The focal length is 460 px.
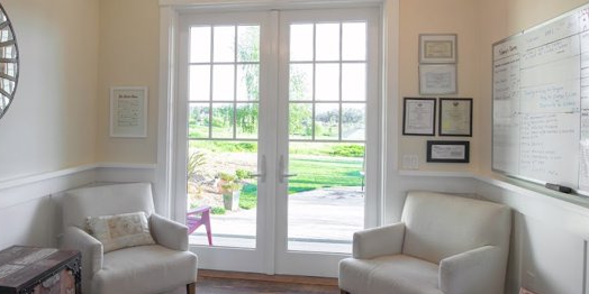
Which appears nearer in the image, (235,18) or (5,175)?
(5,175)

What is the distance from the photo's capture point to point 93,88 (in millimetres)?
3655

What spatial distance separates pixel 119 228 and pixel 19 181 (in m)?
0.69

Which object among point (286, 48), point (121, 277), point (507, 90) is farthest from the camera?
point (286, 48)

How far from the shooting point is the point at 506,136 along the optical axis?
314 cm

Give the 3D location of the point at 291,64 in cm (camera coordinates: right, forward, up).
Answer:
(-3, 378, 66)

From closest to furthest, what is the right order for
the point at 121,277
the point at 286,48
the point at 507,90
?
the point at 121,277
the point at 507,90
the point at 286,48

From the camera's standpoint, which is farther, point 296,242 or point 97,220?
point 296,242

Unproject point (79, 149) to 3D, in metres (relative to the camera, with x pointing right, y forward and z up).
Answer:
(-1.68, 3.44, -0.02)

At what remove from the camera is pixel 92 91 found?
3.64 metres

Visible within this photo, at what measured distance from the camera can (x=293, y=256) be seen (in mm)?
3760

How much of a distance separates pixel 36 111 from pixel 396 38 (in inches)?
102

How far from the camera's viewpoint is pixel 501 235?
9.41ft

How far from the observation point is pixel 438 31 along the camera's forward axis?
11.8 ft

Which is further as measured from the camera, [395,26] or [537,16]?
[395,26]

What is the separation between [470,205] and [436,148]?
67cm

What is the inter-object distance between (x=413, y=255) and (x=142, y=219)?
1859 mm

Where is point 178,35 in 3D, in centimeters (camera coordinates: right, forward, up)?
(-97, 381, 93)

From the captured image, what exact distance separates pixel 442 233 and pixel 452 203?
0.70 ft

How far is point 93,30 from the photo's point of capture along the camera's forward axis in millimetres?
3640

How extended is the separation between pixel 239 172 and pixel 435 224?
1.55 metres

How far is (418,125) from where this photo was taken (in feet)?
11.8

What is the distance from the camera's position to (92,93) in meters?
3.64
